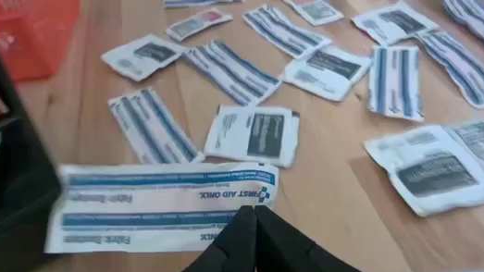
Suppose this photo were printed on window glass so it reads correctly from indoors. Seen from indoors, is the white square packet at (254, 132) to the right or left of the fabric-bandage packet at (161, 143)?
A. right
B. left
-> A
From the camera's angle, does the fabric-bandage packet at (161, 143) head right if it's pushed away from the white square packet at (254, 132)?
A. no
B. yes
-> A
